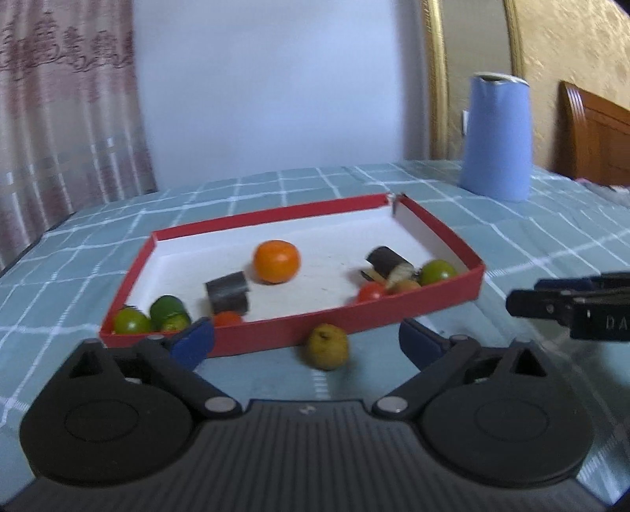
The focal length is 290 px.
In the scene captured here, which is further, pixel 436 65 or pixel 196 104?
pixel 196 104

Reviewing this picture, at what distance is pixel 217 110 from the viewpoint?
106.2 centimetres

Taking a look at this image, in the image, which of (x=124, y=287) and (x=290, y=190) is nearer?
(x=124, y=287)

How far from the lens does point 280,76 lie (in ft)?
3.21

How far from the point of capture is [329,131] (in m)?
1.06

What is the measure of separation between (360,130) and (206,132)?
24.70 inches

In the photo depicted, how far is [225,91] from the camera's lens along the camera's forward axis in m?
1.02

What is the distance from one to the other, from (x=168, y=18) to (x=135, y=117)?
48.5cm

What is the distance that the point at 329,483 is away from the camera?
1.52 inches

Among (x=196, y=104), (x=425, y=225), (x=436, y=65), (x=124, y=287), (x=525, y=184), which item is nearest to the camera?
(x=124, y=287)

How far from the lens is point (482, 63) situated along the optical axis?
749mm

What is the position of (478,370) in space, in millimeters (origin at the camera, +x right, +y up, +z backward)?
(58, -41, -80)

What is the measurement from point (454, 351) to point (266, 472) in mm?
70

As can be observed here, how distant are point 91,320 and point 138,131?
1.21 metres

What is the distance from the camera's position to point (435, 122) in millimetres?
882

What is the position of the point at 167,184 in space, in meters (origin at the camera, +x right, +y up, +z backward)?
(-0.652, 0.302, -1.239)

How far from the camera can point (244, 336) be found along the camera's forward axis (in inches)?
7.23

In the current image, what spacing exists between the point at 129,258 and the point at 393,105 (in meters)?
1.02

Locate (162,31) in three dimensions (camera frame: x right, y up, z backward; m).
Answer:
(-0.628, 0.946, -0.894)

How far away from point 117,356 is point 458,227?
0.38 meters

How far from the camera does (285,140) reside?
3.609 feet

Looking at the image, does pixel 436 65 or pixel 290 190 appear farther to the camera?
pixel 436 65

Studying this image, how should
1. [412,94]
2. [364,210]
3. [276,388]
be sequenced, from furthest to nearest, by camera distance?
[412,94] > [364,210] > [276,388]
